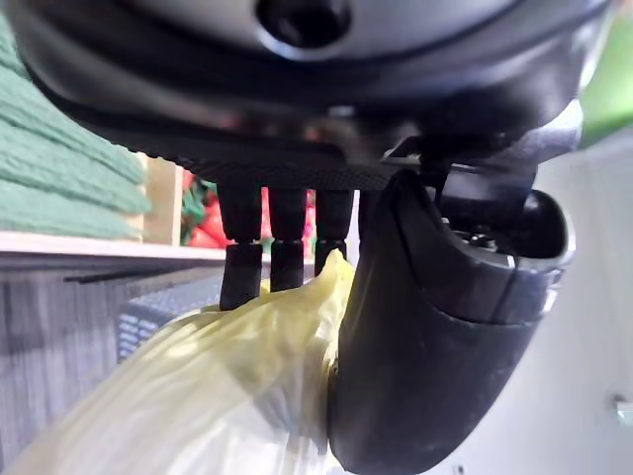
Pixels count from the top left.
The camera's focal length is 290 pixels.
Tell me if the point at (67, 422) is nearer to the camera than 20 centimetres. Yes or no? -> Yes
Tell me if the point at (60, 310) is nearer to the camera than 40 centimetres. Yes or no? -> No
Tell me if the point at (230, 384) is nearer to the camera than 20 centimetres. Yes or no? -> Yes
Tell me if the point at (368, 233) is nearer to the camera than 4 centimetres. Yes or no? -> No
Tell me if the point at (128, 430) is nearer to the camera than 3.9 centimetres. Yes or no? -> No
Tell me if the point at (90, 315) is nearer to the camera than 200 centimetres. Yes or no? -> Yes
